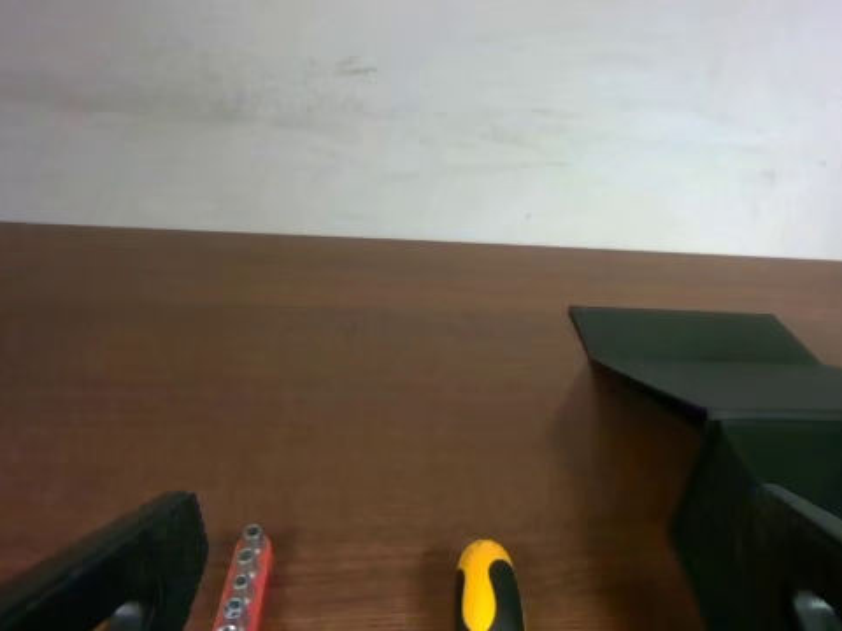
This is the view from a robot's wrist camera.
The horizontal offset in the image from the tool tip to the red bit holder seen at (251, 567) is 10.1 centimeters to the left.
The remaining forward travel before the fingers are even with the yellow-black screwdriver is 8.9 centimeters.
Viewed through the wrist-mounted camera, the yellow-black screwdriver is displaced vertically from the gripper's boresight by 13.6 centimeters down.
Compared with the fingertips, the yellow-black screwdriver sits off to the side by 0.5 centimeters to the right.
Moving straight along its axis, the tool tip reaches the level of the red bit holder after 10.7 centimeters.
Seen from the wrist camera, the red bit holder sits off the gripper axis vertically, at 14.0 centimeters down.
